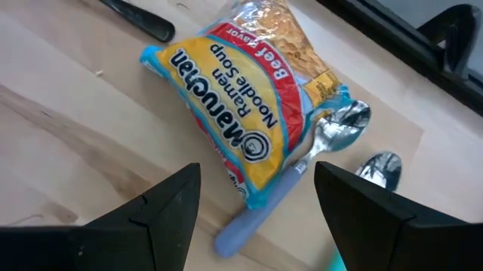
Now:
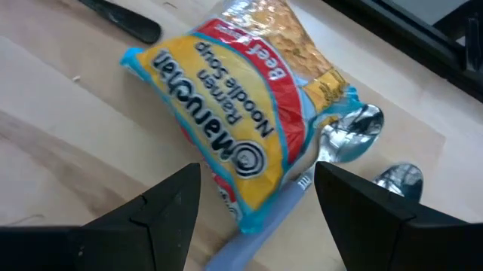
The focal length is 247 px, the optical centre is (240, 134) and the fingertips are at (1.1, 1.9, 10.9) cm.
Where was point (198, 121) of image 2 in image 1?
[212, 113]
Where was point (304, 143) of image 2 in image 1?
[302, 133]
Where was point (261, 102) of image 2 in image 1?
[267, 98]
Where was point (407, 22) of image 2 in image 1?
[394, 26]
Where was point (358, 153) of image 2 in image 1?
[348, 143]
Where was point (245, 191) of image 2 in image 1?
[252, 173]
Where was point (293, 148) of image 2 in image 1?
[293, 138]
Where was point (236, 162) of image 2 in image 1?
[245, 148]
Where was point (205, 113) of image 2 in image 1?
[219, 106]
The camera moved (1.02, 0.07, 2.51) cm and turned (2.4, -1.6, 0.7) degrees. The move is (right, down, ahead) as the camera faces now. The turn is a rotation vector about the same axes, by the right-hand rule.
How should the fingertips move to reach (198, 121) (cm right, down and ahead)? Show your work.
In image 1: (212, 113)
Lens distortion: small
With the camera's turn undone = (212, 113) rotated by (-2.4, 1.6, -0.7) degrees = (219, 124)
Disparity in x = 219 - 198 = 21 px
Pixels from centre = 219 - 240 = -21 px
Depth = (focal length * move right - pixels from centre * move ahead) / disparity = (247 * 1.02 - (-21) * 2.51) / 21 = (251.94 - (-52.71)) / 21 = 304.65 / 21 = 14.5 cm
Right of the camera = (x - centre x) * depth / focal length = (198 - 240) * 14.5 / 247 = -2.5 cm
Down from the camera = (y - centre y) * depth / focal length = (121 - 134) * 14.5 / 247 = -0.8 cm
Offset = (right, down, depth) - fingertips = (-2.5, -0.8, 14.5) - (1.1, 1.9, 10.9) = (-3.6, -2.7, 3.6) cm
Would the fingertips close on that exact spot? no
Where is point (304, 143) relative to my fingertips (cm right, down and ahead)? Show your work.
In image 1: (302, 133)
Lens distortion: small
With the camera's turn undone = (302, 133) rotated by (-2.4, 1.6, -0.7) degrees = (309, 143)
Disparity in x = 309 - 304 = 5 px, too small to triangulate
Depth: about 15.2 cm
Right of the camera = (x - centre x) * depth / focal length = (304 - 240) * 15.2 / 247 = 3.9 cm
Down from the camera = (y - centre y) * depth / focal length = (143 - 134) * 15.2 / 247 = 0.6 cm
Offset = (right, down, depth) - fingertips = (3.9, 0.6, 15.2) - (1.1, 1.9, 10.9) = (2.8, -1.3, 4.3) cm
Would the fingertips close on that exact spot? no
